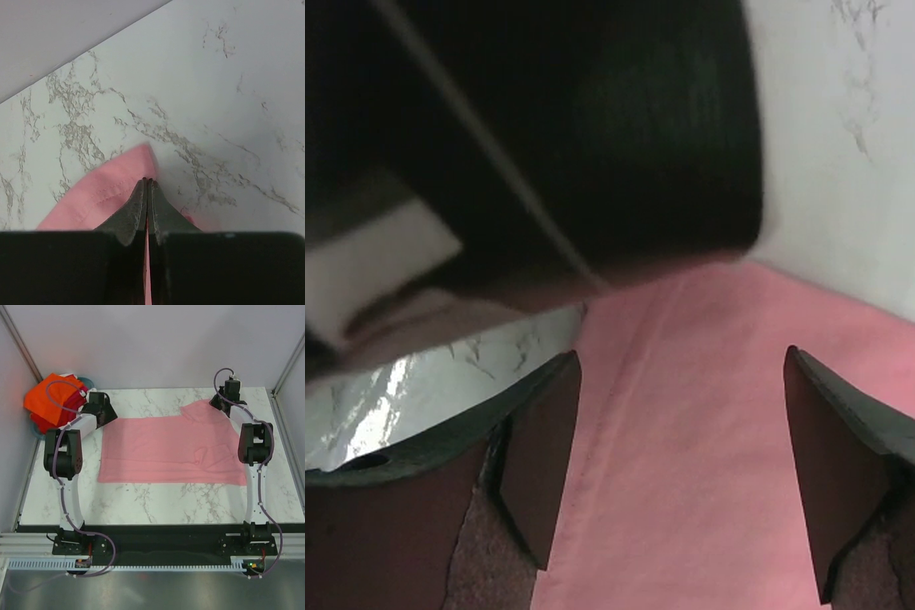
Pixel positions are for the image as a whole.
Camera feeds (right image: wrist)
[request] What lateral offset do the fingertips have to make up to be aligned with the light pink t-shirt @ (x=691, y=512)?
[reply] 0.004 metres to the right.
